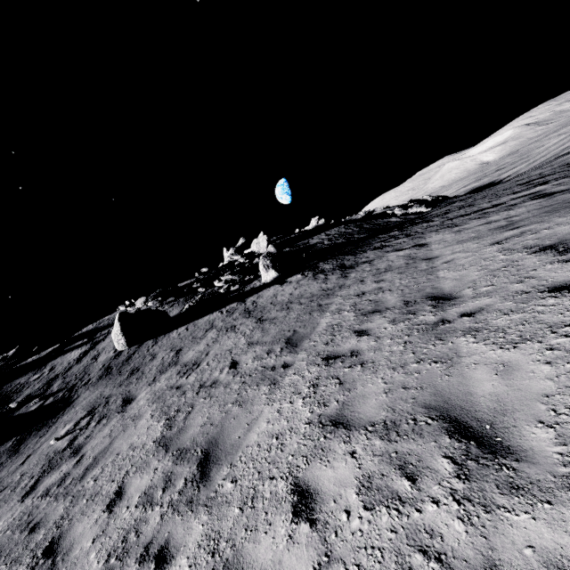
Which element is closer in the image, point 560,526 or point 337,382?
point 560,526

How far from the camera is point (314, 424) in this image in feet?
14.3

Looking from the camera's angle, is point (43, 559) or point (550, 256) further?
point (550, 256)

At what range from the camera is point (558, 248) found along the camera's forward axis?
18.3 ft

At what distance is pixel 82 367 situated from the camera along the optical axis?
49.8ft

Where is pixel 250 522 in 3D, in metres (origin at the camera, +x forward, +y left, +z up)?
(3.31, 0.40, -2.76)

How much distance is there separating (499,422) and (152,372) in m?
11.8

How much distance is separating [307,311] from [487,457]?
8.29 m

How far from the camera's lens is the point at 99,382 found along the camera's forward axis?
42.2ft

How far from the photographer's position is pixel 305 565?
99.7 inches

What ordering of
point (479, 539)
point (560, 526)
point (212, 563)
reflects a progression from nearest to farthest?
point (560, 526) → point (479, 539) → point (212, 563)

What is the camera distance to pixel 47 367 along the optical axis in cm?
1698

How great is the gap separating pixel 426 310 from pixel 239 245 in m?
34.3

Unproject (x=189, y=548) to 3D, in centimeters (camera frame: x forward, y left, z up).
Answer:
(346, 116, -319)

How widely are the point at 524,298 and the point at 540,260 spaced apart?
1.62 meters

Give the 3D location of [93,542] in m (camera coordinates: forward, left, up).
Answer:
(4.39, 2.96, -3.97)

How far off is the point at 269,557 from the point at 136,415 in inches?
284

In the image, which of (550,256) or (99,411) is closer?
(550,256)

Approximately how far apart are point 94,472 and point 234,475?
175 inches

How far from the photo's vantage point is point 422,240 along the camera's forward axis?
13.7m

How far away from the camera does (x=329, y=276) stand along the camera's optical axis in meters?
15.1

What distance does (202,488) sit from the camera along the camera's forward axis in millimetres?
4379

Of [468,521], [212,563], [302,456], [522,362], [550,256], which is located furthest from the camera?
[550,256]
